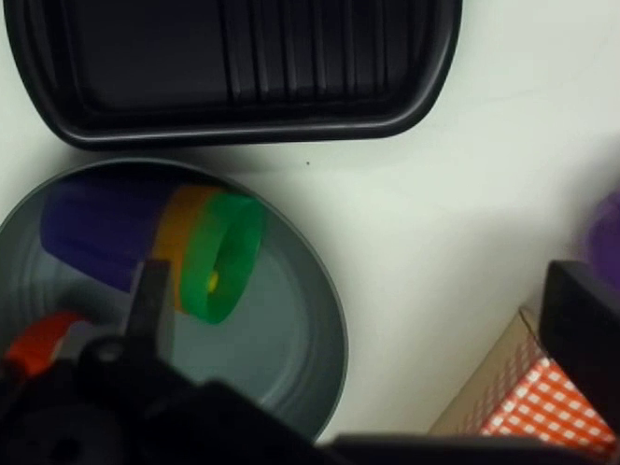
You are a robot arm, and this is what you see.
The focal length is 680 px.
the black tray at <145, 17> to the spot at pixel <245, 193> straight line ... 12.4 cm
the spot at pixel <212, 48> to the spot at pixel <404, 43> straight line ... 11.2 cm
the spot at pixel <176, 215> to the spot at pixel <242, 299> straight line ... 10.3 cm
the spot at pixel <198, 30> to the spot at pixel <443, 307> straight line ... 23.3 cm
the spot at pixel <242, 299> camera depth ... 46.2 cm
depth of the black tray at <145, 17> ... 40.1 cm
